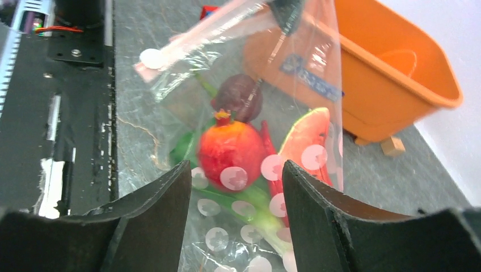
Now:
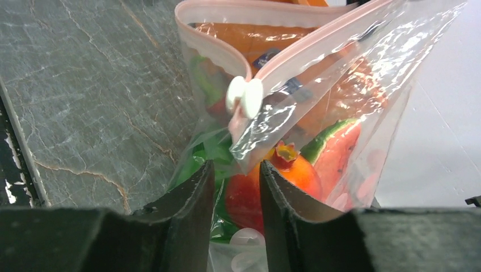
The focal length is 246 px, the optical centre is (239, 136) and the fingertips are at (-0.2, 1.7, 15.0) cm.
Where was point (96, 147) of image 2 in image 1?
[149, 116]
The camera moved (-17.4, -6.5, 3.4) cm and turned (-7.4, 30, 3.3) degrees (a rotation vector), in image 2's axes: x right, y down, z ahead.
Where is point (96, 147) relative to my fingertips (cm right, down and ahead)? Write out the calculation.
In image 1: (149, 116)
Lens distortion: small
With the camera's turn undone = (149, 116) rotated by (7.4, -30, -3.3) degrees = (-64, 78)
Disparity in x = -64 - 96 = -160 px
Pixels from centre = -64 - 239 = -303 px
Depth = (focal length * move right - pixels from centre * move ahead) / disparity = (246 * (-17.4) - (-303) * 3.4) / (-160) = (-4280.4 - (-1030.2)) / (-160) = -3250.2 / (-160) = 20.3 cm
Right of the camera = (x - centre x) * depth / focal length = (96 - 239) * 20.3 / 246 = -11.8 cm
Down from the camera = (y - centre y) * depth / focal length = (147 - 136) * 20.3 / 246 = 0.9 cm
From the fingertips = (right, down, depth) - fingertips = (-11.8, 0.9, 20.3) - (-0.2, 1.7, 15.0) = (-11.6, -0.8, 5.3) cm
Would closing now pinch that exact spot? no
